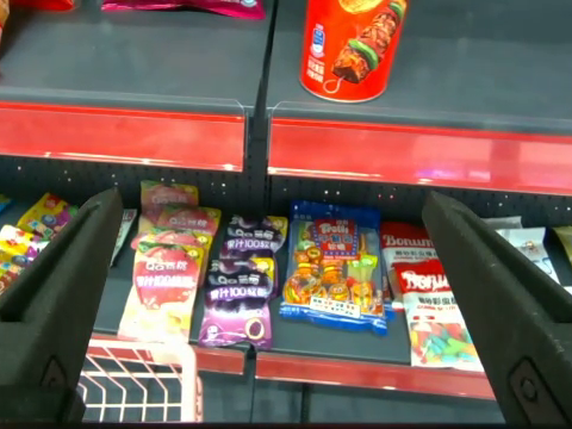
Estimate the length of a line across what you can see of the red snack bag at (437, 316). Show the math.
Actual size ~ 16.2 cm
Edge pixels: (427, 261), (447, 367)
Size in pixels = sqrt((447 - 427)**2 + (367 - 261)**2) = 108 px
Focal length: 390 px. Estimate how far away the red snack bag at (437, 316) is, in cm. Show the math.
Distance = focal length * actual size / size in pixels = 390 * 16.2 / 108 = 58.5 cm
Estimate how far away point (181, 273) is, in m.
0.621
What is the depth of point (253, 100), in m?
0.281
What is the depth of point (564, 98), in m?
0.291
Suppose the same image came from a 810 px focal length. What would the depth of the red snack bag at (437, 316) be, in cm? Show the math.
Distance = focal length * actual size / size in pixels = 810 * 16.2 / 108 = 121.5 cm
